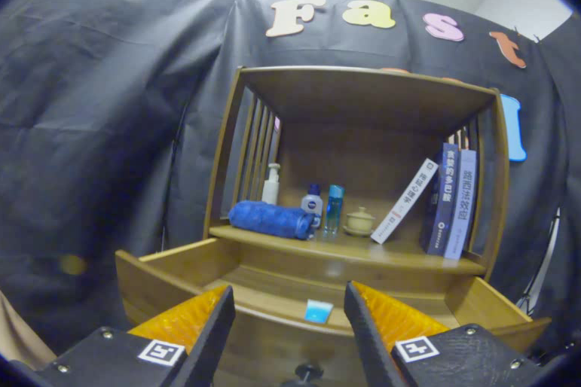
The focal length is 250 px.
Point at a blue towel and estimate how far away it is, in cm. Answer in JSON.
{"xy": [258, 216], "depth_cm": 47.8}
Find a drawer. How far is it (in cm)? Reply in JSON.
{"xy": [274, 276], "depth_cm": 52.2}
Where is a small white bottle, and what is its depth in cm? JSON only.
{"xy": [271, 186], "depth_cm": 67.4}
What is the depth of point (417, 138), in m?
0.667
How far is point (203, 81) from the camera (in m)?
0.815
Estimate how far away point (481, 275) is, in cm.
31.6
